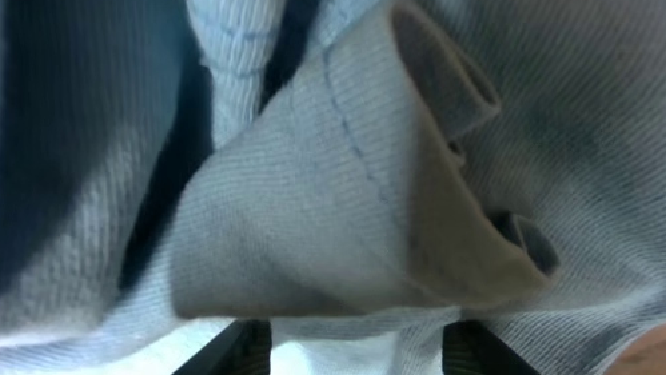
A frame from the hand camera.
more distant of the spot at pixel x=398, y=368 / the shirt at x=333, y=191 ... the spot at pixel x=398, y=368
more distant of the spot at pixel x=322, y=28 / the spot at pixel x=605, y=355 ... the spot at pixel x=605, y=355
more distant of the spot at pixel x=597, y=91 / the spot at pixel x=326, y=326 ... the spot at pixel x=326, y=326
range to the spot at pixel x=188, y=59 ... 0.067 m
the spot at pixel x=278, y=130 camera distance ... 0.062 m
